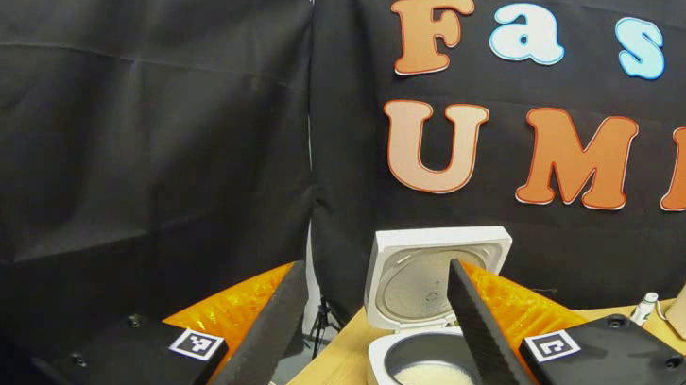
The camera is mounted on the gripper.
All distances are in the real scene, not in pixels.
How far apart, point to point, are the point at <536, 124> and the point at <364, 13>?
about 0.723m
what is the distance from camera to the point at <388, 94> minus the distance to the point at <536, 124>
about 0.203m
How far into the scene is the point at <397, 300>, counting from the camera?
about 0.477m
Let me know how far beyond the point at <403, 276> the point at <447, 33> sits along the viewing direction.
about 0.323m
how far away is the point at <146, 102> from the camera in this shot
about 0.521m
depth of the point at <364, 13>
about 0.886m
Straight-line distance, the point at <146, 102> to the point at <403, 276>?
about 0.624m
